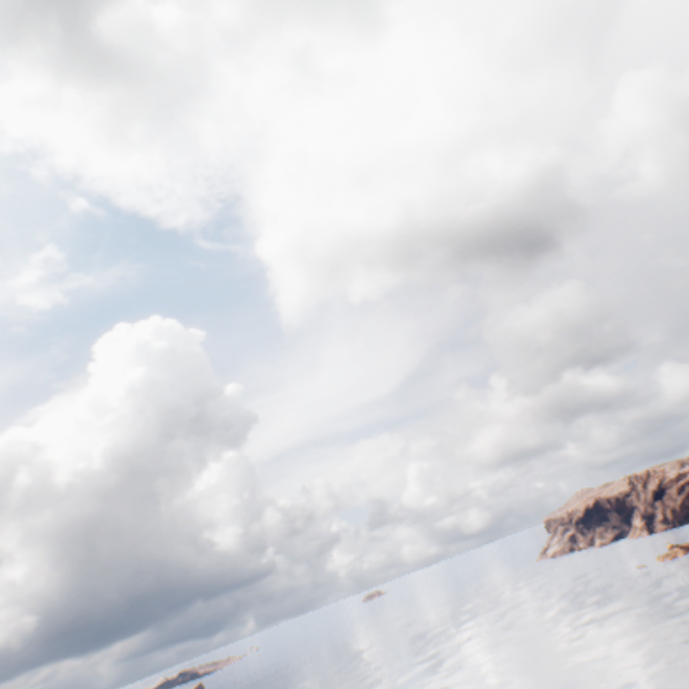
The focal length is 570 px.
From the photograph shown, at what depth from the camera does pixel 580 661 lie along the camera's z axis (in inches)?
3033

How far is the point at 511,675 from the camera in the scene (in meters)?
82.9

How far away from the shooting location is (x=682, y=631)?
73.0 m

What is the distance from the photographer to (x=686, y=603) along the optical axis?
84.4 m

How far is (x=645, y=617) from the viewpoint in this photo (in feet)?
280

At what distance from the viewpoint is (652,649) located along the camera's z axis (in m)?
70.9

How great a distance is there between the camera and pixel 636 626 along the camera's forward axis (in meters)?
82.8

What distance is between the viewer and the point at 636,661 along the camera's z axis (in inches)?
2717

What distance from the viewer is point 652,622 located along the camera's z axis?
81.4 meters
